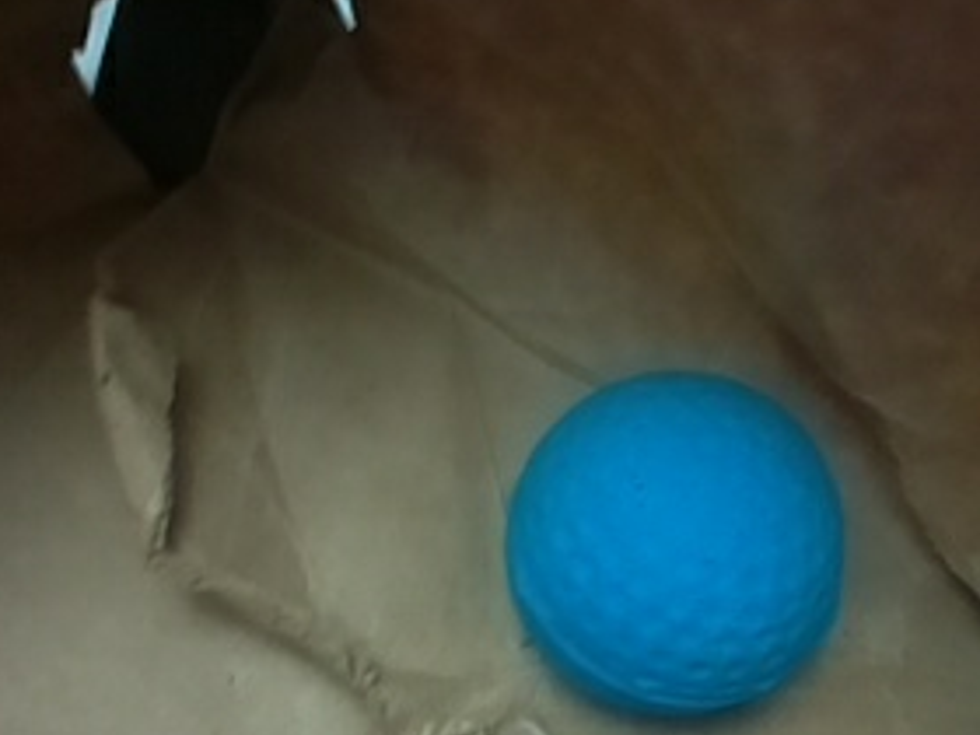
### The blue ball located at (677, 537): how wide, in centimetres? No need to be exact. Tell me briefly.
The real-world width of the blue ball located at (677, 537) is close to 4 centimetres.

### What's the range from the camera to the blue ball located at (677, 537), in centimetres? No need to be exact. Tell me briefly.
Along the camera's viewing axis, the blue ball located at (677, 537) is 13 centimetres out.

